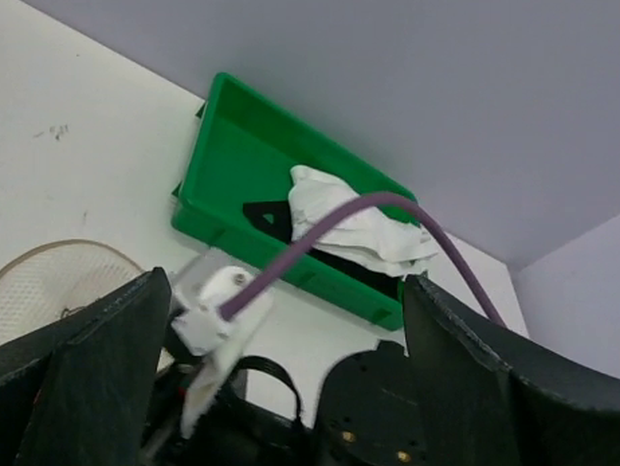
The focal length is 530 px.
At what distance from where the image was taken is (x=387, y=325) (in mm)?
715

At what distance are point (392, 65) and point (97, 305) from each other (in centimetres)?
65.6

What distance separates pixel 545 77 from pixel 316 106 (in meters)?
0.324

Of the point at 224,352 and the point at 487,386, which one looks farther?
the point at 224,352

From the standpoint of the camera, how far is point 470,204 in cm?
93.2

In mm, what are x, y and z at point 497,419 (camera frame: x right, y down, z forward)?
(27, 27, 77)

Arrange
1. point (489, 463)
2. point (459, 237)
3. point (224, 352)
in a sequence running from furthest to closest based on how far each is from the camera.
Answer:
1. point (459, 237)
2. point (224, 352)
3. point (489, 463)

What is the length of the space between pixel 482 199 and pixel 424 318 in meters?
0.849

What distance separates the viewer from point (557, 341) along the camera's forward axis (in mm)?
995

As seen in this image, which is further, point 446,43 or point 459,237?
point 459,237

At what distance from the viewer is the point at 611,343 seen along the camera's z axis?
0.902m

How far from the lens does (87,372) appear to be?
3.77 inches

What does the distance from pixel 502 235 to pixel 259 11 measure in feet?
2.065

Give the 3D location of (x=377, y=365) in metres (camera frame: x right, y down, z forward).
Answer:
(0.030, 0.058, 0.231)

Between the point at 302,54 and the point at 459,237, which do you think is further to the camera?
the point at 459,237

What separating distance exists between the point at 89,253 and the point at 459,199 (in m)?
0.638

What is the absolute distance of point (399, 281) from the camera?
2.435 feet

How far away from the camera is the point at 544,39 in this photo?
2.232ft

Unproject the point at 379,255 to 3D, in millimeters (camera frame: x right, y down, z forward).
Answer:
(91, 30, 698)

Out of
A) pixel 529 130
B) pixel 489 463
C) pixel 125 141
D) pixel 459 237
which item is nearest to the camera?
pixel 489 463

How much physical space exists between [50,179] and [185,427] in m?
0.356

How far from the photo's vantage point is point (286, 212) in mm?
716

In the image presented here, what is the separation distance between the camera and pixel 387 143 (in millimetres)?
812
